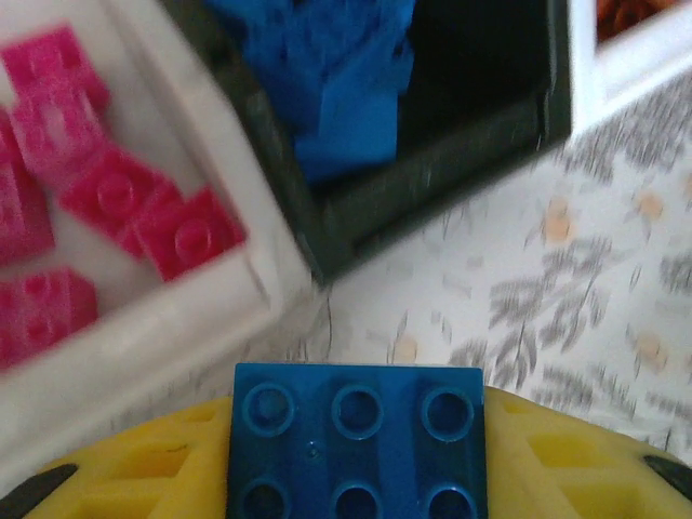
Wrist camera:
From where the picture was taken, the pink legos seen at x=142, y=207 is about 15.8 cm away.
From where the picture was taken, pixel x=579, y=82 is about 16.2 cm away.
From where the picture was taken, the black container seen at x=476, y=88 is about 18.9 cm away.
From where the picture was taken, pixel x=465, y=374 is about 8.3 cm away.
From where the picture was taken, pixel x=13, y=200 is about 15.9 cm away.
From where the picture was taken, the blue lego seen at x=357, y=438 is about 7.7 cm away.
